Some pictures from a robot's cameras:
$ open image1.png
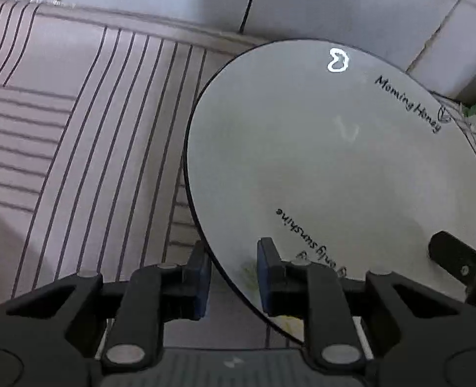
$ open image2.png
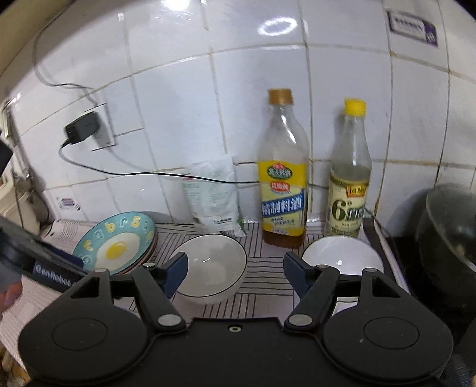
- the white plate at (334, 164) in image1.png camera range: 21.5 centimetres.
